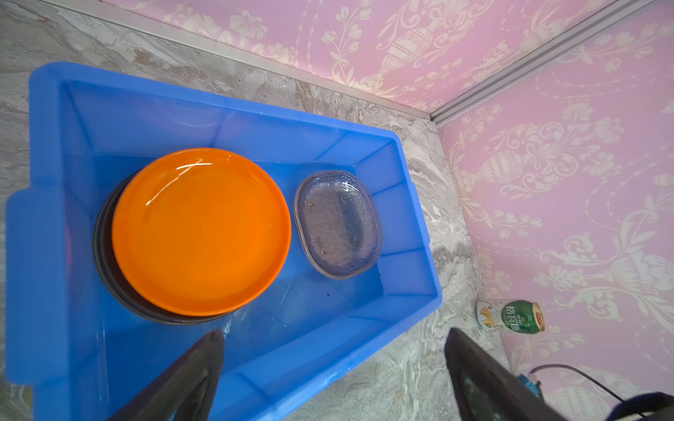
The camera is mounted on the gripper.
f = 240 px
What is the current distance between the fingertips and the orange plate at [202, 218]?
0.192 meters

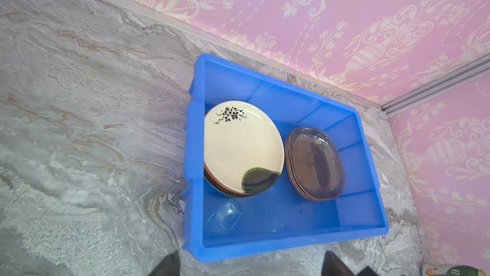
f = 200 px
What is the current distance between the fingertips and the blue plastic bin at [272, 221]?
0.275 meters

